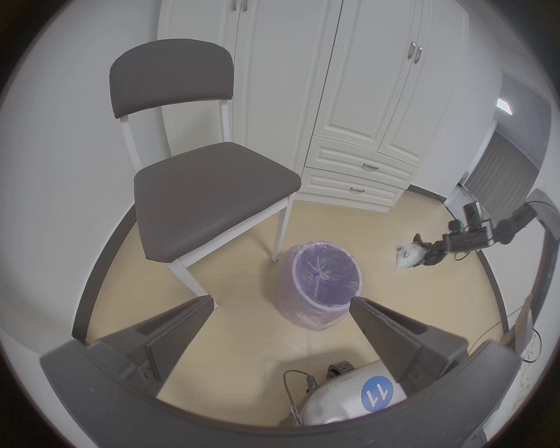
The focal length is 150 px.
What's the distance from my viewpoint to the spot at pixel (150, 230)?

22.0 cm

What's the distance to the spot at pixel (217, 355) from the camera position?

40.6 cm

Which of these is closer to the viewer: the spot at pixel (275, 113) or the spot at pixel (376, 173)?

the spot at pixel (275, 113)

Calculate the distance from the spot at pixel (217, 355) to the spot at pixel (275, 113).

102.8 cm

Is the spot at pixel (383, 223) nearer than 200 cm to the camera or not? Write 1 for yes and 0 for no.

1

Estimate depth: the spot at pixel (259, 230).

81.1 cm

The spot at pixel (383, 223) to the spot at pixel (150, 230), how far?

128.0 cm

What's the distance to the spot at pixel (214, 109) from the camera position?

58.0 cm

